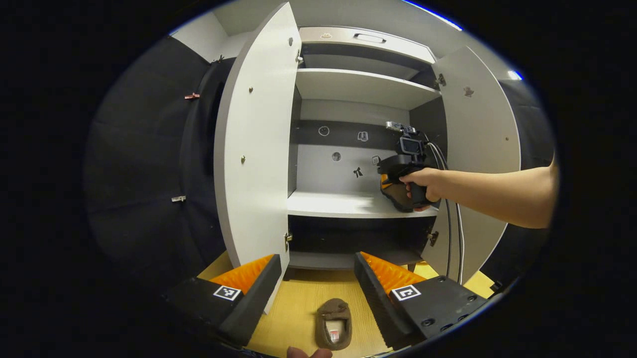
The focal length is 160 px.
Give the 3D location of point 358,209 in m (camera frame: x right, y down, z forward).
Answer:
(0.110, 0.088, 0.421)

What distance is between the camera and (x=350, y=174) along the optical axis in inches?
25.78

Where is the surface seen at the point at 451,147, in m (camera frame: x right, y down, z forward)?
(0.391, -0.112, 0.335)

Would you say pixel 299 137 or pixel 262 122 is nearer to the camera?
pixel 262 122

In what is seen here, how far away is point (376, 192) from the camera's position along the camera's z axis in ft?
2.086

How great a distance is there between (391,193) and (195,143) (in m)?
1.021

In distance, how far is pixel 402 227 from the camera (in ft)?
1.916

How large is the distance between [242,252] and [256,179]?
11.5cm

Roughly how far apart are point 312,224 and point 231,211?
1.775ft

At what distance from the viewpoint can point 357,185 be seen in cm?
66.0

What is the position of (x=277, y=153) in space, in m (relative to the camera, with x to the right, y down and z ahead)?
(-0.077, -0.059, 0.296)

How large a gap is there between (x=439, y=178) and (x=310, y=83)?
487 millimetres

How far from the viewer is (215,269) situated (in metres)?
0.441

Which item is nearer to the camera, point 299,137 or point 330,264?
point 330,264

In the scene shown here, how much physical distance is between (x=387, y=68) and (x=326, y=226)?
82.3 centimetres

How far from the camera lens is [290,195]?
1.751 ft

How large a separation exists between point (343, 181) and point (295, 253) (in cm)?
37.4

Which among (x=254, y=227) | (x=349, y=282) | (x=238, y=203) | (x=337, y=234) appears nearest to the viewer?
(x=238, y=203)

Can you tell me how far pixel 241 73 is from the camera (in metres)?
0.120

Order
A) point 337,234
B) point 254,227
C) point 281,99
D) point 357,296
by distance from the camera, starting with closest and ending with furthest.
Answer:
point 254,227 → point 281,99 → point 357,296 → point 337,234

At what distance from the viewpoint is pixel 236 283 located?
81mm

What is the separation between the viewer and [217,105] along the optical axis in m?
0.737

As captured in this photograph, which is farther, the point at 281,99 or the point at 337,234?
the point at 337,234
